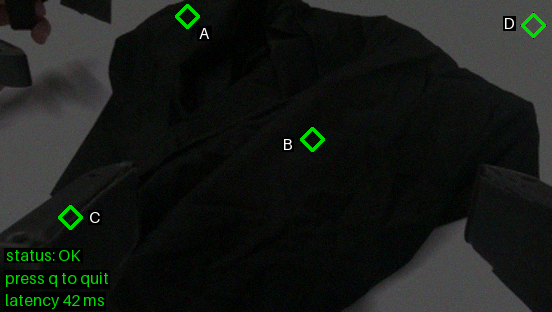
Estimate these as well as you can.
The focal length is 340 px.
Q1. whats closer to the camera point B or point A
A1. point B

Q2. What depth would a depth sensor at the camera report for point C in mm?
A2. 62

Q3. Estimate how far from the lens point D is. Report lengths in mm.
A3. 227

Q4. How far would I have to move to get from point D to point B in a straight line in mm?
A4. 186

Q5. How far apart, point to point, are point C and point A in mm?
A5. 216

